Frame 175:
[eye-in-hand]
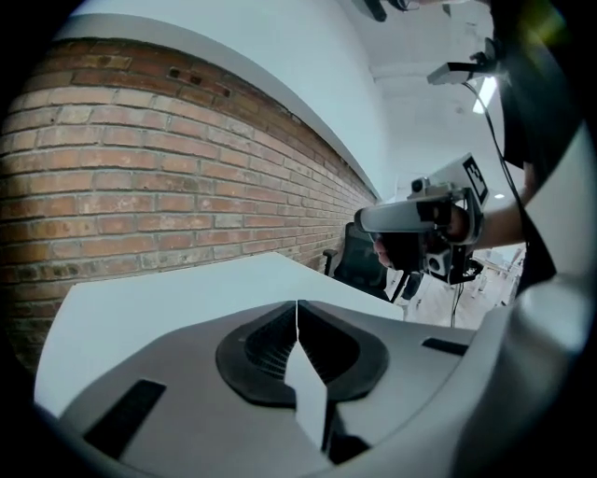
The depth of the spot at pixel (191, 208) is 369 mm.
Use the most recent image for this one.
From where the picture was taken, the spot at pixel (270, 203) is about 612 mm away.
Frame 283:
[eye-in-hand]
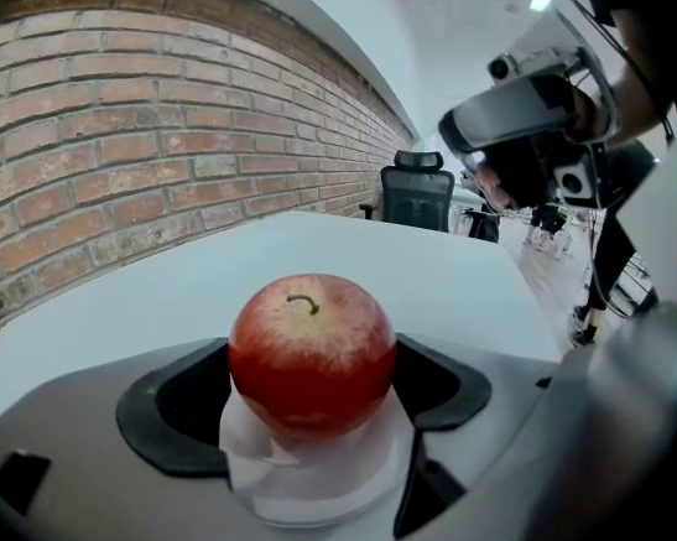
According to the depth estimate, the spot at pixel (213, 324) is 156 mm from the camera.
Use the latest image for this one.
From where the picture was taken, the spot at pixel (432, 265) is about 273 mm away.
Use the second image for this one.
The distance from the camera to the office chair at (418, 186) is 1139 mm.
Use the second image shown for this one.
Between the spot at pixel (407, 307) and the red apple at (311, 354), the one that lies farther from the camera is the spot at pixel (407, 307).
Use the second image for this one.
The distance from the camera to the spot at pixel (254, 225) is 431 mm.
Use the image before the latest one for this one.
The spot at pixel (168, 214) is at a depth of 317 mm.
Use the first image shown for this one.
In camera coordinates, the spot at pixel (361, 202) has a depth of 1759 mm.
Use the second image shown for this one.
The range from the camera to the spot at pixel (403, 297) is 208 mm.
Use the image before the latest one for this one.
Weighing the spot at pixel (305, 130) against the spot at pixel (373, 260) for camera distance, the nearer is the spot at pixel (305, 130).
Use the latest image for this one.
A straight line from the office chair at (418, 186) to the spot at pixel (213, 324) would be 1335 mm long.
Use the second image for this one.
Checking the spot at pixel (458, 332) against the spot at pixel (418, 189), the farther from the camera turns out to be the spot at pixel (418, 189).
